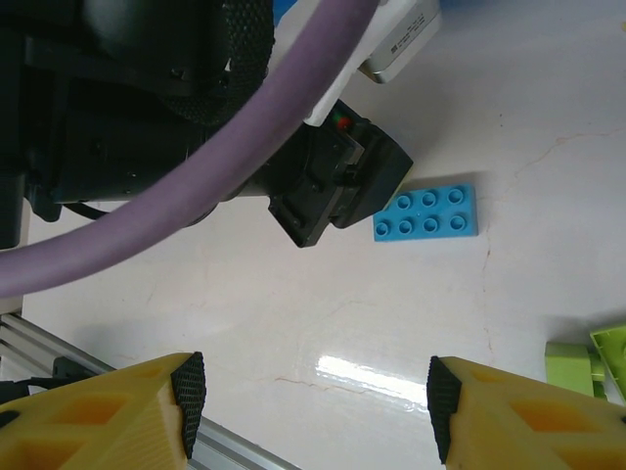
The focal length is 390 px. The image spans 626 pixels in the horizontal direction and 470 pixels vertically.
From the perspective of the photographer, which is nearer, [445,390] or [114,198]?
[445,390]

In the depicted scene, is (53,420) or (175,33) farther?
(175,33)

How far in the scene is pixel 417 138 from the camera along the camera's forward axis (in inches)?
10.45

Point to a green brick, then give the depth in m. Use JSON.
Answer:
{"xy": [587, 357], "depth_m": 0.188}

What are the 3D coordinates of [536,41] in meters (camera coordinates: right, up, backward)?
(0.135, 0.115, -0.227)

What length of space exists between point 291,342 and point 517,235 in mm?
188

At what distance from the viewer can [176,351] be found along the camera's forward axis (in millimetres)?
398

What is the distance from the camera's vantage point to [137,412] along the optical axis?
0.207 ft

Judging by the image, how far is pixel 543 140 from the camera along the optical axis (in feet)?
0.73

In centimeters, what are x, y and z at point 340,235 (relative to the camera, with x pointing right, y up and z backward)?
(2.3, 0.0, -29.6)

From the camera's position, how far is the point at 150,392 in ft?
0.23

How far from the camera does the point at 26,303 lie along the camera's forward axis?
59.6cm

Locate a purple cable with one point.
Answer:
(245, 118)

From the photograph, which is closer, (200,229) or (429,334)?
(429,334)

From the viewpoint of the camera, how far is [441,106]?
0.26 m

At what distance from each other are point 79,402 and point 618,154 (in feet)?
0.85

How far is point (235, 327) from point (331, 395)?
10.9cm

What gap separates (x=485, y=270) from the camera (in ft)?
0.79

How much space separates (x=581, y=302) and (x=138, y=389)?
231 millimetres
